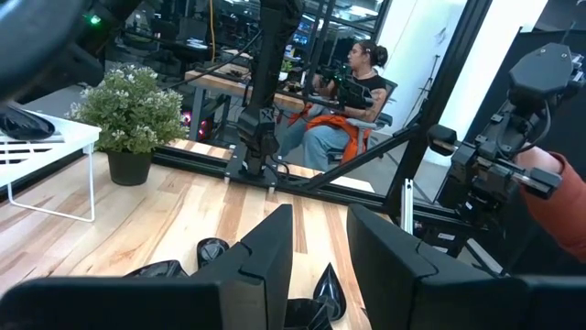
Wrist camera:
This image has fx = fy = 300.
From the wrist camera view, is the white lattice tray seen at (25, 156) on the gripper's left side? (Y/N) Y
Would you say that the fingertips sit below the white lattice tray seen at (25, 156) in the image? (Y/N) Y
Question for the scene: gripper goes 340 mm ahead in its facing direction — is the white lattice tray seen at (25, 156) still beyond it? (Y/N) N
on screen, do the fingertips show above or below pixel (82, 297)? above
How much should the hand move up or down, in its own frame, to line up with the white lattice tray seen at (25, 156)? down by 43 mm
